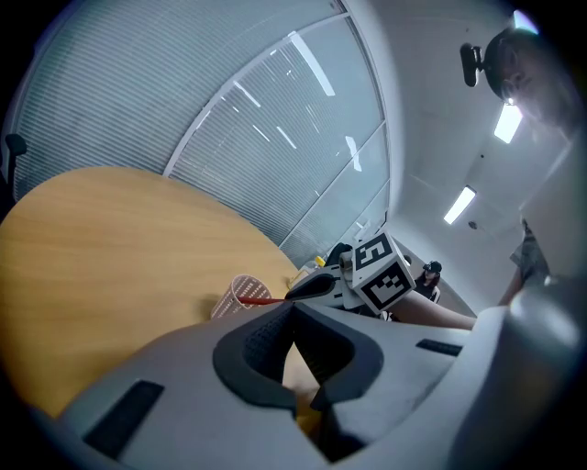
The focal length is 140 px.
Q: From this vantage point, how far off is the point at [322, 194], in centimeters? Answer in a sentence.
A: Relative to the camera, the point at [322, 194] sits at a depth of 127.4 cm.
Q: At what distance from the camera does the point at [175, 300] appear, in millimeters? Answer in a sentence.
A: In camera coordinates, the point at [175, 300] has a depth of 196 mm.
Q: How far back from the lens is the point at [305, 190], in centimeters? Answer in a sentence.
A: Seen from the camera, the point at [305, 190] lies at a depth of 113.8 cm.
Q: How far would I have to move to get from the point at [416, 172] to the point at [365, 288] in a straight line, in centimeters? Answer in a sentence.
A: A straight line from the point at [416, 172] to the point at [365, 288] would be 372.0 cm long.
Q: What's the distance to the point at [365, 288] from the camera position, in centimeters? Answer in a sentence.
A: The point at [365, 288] lies at roughly 14.7 cm from the camera.
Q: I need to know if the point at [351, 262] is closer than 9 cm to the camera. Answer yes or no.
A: no
